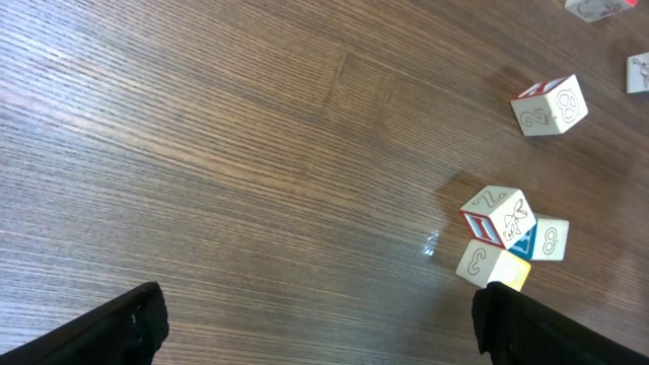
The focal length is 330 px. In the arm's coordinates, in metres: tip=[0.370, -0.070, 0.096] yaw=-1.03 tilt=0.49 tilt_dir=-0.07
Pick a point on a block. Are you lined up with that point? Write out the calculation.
Block: pixel (497, 212)
Where the gripper would land: (272, 229)
Error right in the image ≈ 0.140 m
Error up in the image ≈ 0.010 m
Image right, in the arm's axes = (cos(yaw), sin(yaw)) = (cos(-1.03), sin(-1.03)) = (0.515, -0.857)
Image up, in the arm's axes = (-sin(yaw), cos(yaw)) = (0.857, 0.515)
Move = error right × image right + error up × image up = 0.140 × (0.515, -0.857) + 0.010 × (0.857, 0.515) = (0.081, -0.115) m
New position = tip + move = (0.370, -0.070) + (0.081, -0.115) = (0.451, -0.185) m
Distance to move = √(0.081² + (-0.115)²) = 0.141 m
Lined up (within 0.02 m)? 0.141 ≥ 0.02, so no
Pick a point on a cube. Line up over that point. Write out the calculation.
Cube: pixel (549, 106)
Where the gripper would land: (272, 229)
Error right in the image ≈ 0.179 m
Error up in the image ≈ 0.079 m
Image right, in the arm's axes = (cos(yaw), sin(yaw)) = (cos(-1.03), sin(-1.03)) = (0.515, -0.857)
Image up, in the arm's axes = (-sin(yaw), cos(yaw)) = (0.857, 0.515)
Move = error right × image right + error up × image up = 0.179 × (0.515, -0.857) + 0.079 × (0.857, 0.515) = (0.160, -0.113) m
New position = tip + move = (0.370, -0.070) + (0.160, -0.113) = (0.530, -0.183) m
Distance to move = √(0.160² + (-0.113)²) = 0.196 m
Lined up before moving (within 0.02 m)? 0.196 ≥ 0.02, so no
